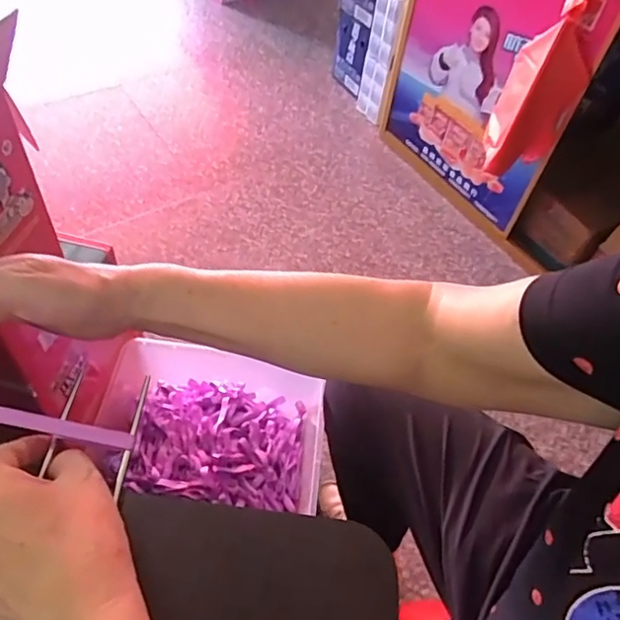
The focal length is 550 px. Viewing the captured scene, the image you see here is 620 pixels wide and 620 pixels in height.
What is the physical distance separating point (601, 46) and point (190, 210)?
3.593 feet

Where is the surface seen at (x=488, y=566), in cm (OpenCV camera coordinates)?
(16.2, 23.3, 50.8)

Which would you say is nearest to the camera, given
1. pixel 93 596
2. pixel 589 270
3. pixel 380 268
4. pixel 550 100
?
pixel 93 596

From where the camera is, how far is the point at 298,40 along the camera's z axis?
91.94 inches

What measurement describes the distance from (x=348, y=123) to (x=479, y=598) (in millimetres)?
1837

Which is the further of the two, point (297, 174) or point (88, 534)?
point (297, 174)

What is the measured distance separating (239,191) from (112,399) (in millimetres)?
1007

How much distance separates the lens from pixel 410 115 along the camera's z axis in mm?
1835

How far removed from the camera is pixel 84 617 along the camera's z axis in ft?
0.793

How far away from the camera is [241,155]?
181.8 cm

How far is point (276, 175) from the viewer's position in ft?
5.725

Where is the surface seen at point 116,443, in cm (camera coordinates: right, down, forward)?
(-12.2, 8.3, 34.0)

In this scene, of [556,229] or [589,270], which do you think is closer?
[589,270]

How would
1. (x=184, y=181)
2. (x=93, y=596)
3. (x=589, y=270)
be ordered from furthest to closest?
(x=184, y=181), (x=589, y=270), (x=93, y=596)

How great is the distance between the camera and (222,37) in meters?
2.418

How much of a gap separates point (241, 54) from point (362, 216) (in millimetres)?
1102

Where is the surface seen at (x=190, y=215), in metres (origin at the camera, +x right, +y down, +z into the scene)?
(-0.355, -0.278, 1.616)

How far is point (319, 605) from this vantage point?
0.326m

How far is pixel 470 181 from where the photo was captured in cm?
167.8

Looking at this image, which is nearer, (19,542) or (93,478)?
(19,542)

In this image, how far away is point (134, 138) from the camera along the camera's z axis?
6.086 feet

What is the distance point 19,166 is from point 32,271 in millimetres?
152

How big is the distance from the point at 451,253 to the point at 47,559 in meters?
1.504
